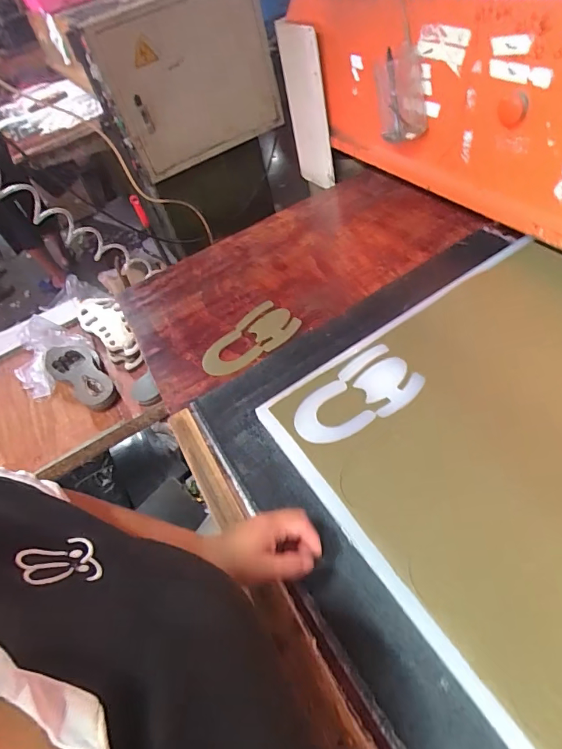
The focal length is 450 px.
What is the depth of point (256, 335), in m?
0.75
